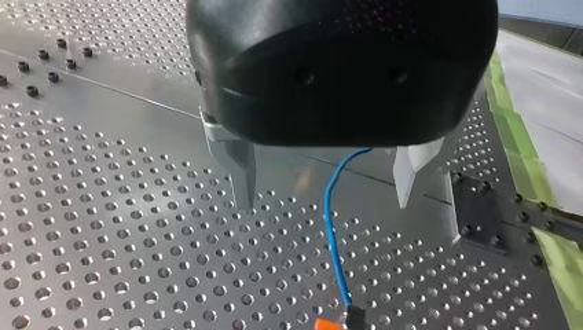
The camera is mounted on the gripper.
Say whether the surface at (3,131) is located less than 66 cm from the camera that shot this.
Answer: Yes
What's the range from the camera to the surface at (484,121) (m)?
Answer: ~0.585 m
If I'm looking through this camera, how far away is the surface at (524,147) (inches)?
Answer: ~22.0 in
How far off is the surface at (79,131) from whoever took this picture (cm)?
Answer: ~36.7 cm
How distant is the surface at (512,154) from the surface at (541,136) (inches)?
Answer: ~3.9 in
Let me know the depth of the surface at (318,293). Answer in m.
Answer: ~0.309 m
